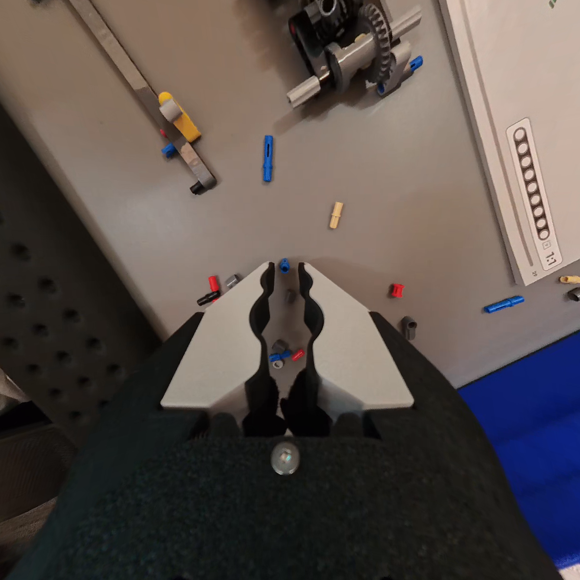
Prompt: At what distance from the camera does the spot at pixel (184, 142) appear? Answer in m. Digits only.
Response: 0.14

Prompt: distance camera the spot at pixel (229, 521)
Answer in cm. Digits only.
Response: 4

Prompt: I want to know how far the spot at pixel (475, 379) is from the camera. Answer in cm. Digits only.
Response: 19

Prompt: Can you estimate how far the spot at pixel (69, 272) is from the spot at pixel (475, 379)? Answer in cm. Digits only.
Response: 29

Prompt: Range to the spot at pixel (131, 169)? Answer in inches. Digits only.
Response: 6

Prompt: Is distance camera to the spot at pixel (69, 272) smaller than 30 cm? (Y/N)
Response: Y

